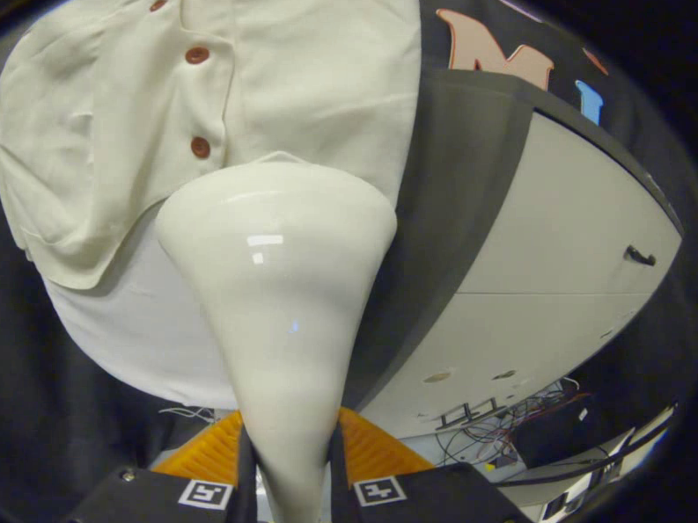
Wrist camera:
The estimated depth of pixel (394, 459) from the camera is 7.8 centimetres.
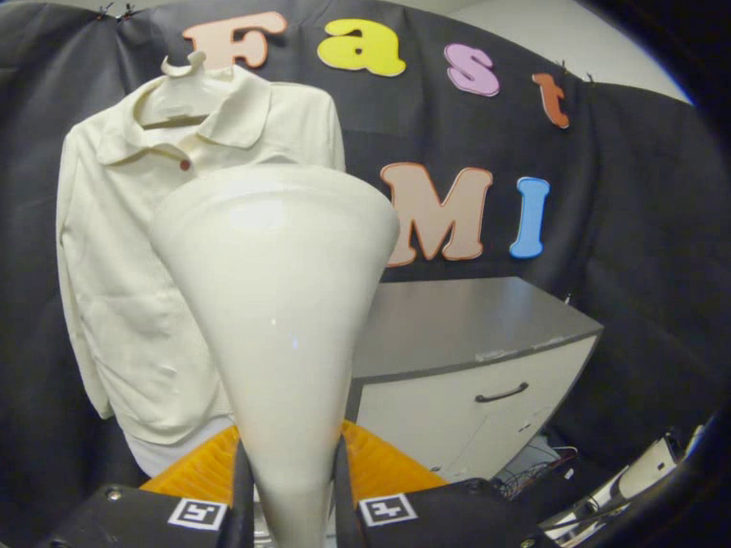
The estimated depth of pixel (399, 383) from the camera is 36.4 centimetres.
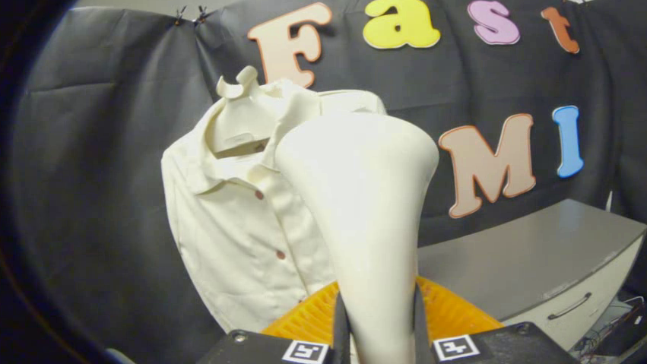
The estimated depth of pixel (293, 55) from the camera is 63.1 centimetres.
